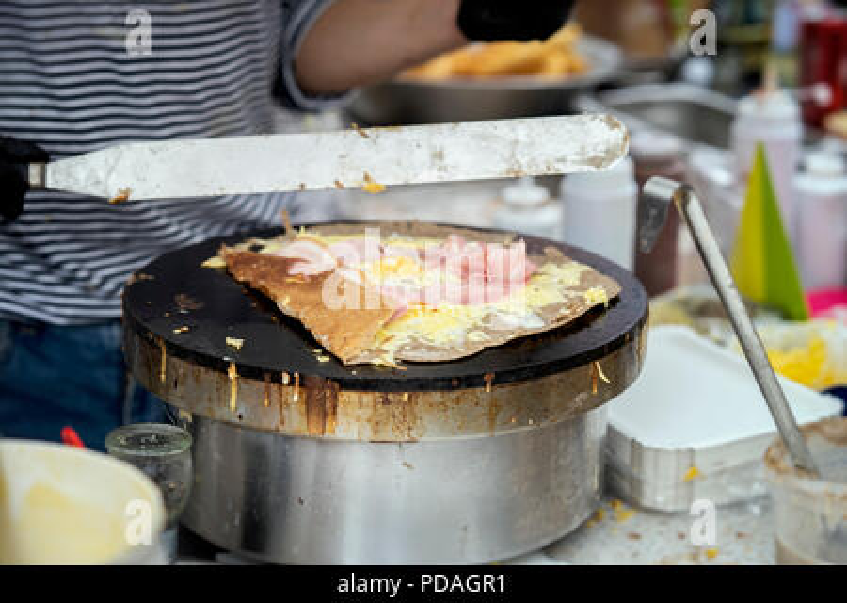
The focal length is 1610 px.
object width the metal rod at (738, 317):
1.3cm
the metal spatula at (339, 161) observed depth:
113.9cm
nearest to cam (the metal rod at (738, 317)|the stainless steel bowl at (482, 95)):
The metal rod
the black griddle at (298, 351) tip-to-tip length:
36.0cm
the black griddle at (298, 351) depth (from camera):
111.4cm
